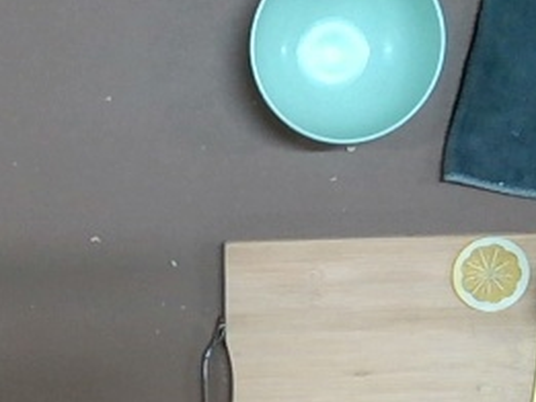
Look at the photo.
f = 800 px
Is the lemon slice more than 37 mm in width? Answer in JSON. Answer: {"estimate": true}
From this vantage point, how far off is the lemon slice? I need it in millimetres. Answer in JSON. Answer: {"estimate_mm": 610}
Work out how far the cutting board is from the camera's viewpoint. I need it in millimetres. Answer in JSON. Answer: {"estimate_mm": 631}
